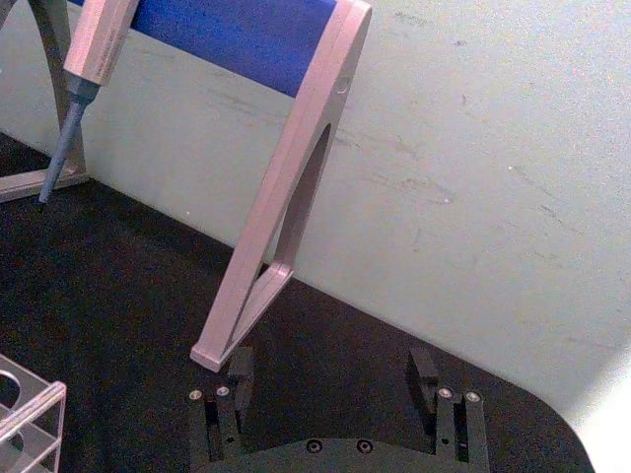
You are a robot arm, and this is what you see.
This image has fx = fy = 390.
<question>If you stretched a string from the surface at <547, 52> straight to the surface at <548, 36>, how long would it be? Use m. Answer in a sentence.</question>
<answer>Measured point to point, the surface at <547, 52> and the surface at <548, 36> are 0.012 m apart.</answer>
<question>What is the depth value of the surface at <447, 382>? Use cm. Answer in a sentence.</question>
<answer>In camera coordinates, the surface at <447, 382> has a depth of 38.4 cm.</answer>
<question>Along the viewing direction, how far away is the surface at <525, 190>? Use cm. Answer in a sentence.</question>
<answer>The distance from the camera to the surface at <525, 190> is 36.0 cm.</answer>
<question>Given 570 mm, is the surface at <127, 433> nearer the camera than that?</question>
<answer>Yes</answer>
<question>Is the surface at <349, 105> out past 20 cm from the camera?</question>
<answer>Yes</answer>
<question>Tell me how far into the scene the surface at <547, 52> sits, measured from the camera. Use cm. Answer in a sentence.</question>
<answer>The surface at <547, 52> sits 31.9 cm from the camera.</answer>
